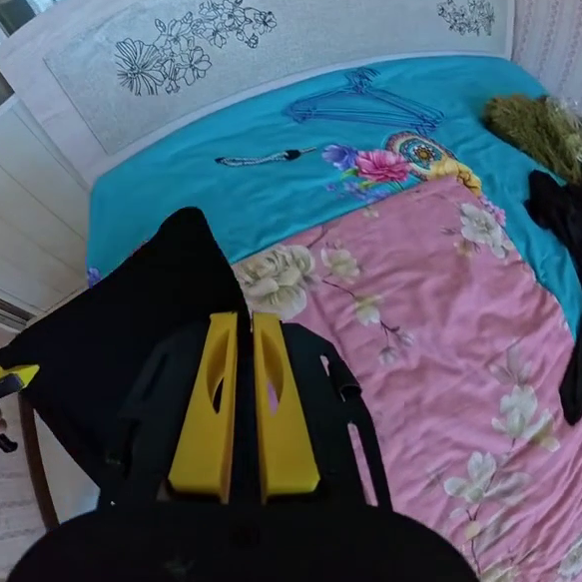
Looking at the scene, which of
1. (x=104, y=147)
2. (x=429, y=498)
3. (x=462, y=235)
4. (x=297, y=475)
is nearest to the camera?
(x=297, y=475)

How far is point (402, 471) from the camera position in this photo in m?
0.372

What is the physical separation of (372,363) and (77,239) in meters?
1.283

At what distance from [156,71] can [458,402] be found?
1.008 metres

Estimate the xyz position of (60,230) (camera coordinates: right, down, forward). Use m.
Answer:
(-0.970, -0.287, 0.929)

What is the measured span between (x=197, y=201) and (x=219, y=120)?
1.010 ft

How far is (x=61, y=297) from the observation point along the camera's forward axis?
1.205 m

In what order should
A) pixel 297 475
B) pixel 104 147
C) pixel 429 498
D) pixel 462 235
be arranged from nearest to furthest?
1. pixel 297 475
2. pixel 429 498
3. pixel 462 235
4. pixel 104 147

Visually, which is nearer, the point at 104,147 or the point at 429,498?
the point at 429,498

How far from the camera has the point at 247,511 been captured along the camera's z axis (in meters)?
0.044

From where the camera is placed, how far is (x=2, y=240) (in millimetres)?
760

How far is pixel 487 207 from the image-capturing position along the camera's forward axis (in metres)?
0.565

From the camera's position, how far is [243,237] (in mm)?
582

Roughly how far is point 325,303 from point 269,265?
135 mm

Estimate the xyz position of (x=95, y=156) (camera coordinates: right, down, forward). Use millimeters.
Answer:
(-558, -416, 650)

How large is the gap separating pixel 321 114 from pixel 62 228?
43.22 inches

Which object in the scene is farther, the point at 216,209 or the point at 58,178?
the point at 58,178

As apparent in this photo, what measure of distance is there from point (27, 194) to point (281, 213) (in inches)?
37.87

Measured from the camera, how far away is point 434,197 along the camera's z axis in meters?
0.582

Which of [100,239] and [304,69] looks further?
[304,69]

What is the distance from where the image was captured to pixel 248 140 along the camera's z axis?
0.706 m

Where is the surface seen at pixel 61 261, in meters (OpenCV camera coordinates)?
(-1.077, -0.168, 1.045)

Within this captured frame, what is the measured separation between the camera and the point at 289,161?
2.194 ft
